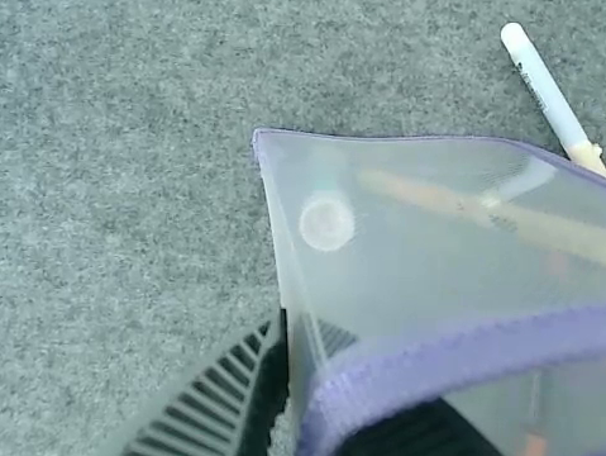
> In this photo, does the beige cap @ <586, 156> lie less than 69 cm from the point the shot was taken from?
yes
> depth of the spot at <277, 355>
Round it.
12 cm
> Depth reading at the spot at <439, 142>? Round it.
28 cm
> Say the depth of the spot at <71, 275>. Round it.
28 cm
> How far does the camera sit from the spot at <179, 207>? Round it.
28 cm
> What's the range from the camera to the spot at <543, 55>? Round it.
29 cm
